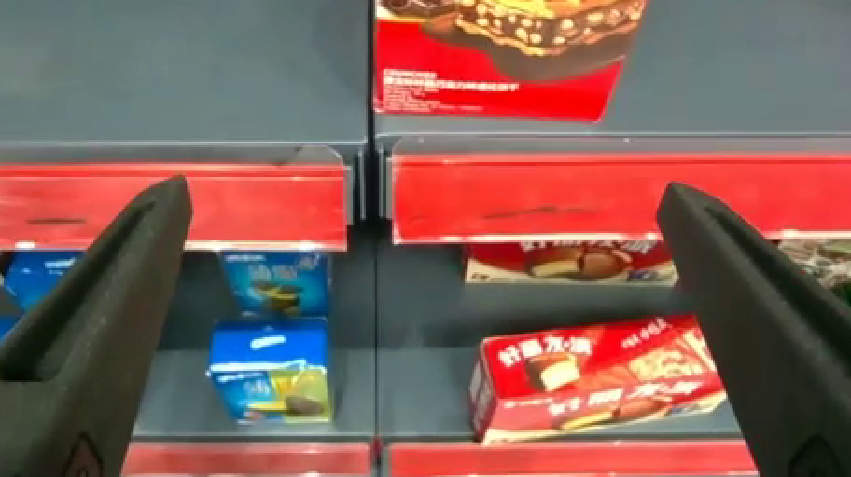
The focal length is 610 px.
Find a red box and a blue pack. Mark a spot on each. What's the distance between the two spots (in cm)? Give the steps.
Red box: pixel (571, 379), depth ≈ 50.4 cm
Blue pack: pixel (269, 354), depth ≈ 49.7 cm
Gap across the image ≈ 25.0 cm
Depth gap = 50.4 - 49.7 = 0.7 cm
Distance = √(gap across the image² + depth gap²) = √(25.0² + 0.7²) = 25.0 cm
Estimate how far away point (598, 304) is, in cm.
66.3
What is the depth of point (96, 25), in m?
0.305
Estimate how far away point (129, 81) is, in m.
0.281
